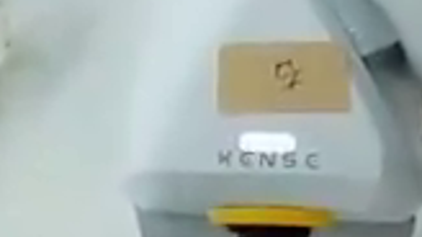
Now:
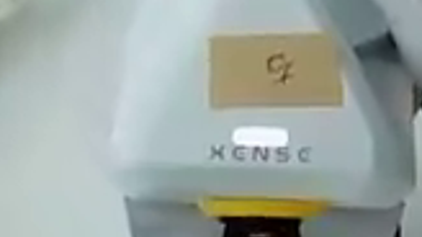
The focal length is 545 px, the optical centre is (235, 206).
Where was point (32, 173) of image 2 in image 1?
[23, 229]
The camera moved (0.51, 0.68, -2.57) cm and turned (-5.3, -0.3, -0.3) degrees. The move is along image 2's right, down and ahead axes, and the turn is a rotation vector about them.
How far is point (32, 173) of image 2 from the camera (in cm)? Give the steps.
Match in image 1: (23, 229)
Lens distortion: too large to triangulate
Estimated depth ~ 41.3 cm
